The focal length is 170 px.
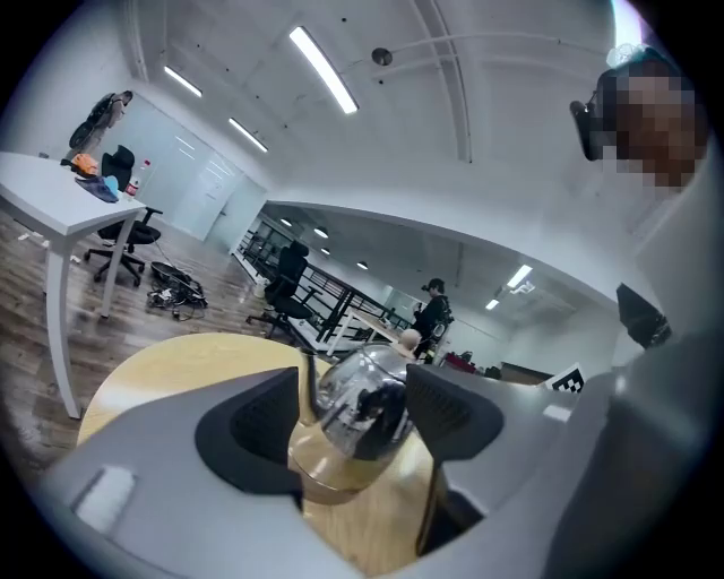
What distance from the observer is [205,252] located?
10.121ft

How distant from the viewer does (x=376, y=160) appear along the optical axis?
2.660 m

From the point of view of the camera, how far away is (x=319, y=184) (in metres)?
3.315

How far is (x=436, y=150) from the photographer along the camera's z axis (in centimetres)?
208.3

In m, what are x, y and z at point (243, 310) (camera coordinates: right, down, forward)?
(-1.549, 0.316, 2.019)

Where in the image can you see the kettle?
[360, 390]

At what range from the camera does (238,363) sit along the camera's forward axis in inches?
11.57

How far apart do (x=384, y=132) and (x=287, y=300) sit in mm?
2999

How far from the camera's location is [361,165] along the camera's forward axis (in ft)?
9.214

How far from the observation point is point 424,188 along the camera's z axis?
2117mm

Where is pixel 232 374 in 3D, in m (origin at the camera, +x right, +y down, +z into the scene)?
(-0.240, 0.167, 0.258)

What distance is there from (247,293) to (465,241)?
3355 millimetres

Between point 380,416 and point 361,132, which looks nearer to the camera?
point 380,416

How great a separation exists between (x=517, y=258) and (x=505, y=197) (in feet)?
2.575

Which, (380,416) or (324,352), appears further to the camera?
(324,352)

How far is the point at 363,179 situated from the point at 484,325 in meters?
4.746

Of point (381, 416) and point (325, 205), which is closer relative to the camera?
point (381, 416)

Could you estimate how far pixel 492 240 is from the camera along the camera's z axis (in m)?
1.571
